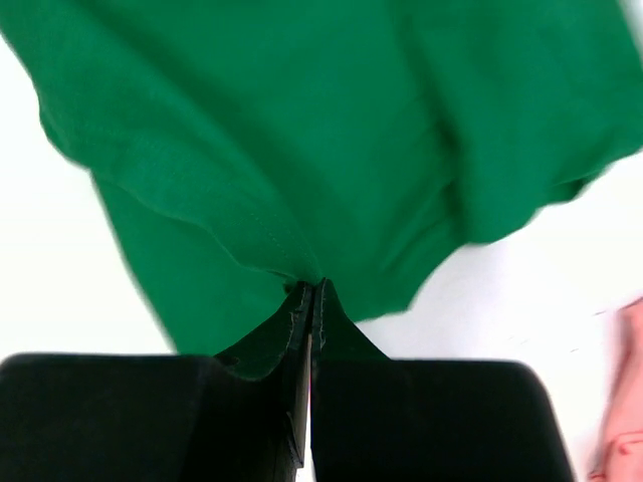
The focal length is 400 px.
* **the point at [322, 343] depth value (inches):** 3.3
* **nearer item, the point at [401, 16] vs the point at [342, 212]:** point at [401, 16]
* **the point at [626, 439] vs the point at [103, 263] nearer:** point at [103, 263]
* **distance from camera to the point at [88, 322] (inches):** 8.7
